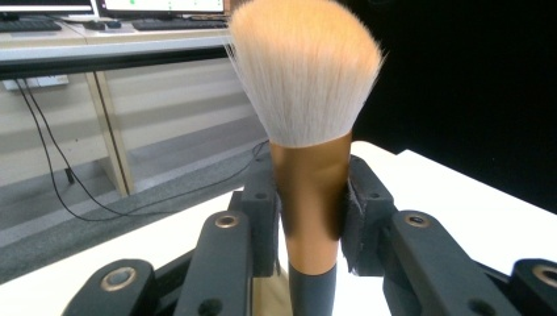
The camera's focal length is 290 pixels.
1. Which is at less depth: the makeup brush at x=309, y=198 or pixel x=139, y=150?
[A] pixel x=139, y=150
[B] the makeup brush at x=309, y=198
B
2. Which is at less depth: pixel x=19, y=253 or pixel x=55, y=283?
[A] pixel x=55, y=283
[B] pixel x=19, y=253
A
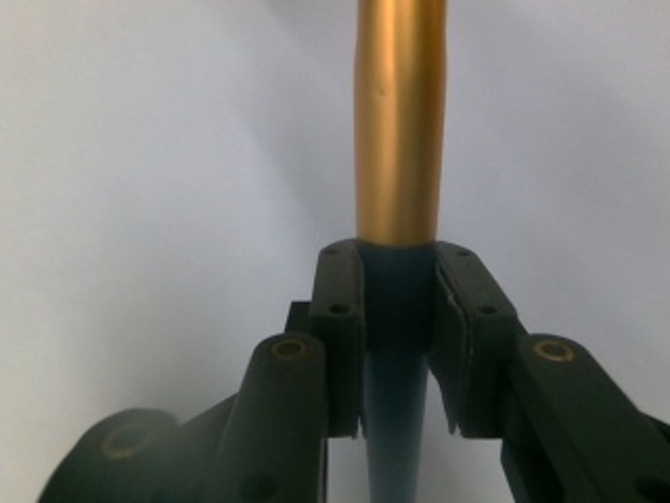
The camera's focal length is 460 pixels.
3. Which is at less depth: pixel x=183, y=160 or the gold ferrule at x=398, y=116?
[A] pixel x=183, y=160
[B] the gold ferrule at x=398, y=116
B
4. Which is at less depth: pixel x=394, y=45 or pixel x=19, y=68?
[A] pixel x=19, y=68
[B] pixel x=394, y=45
B
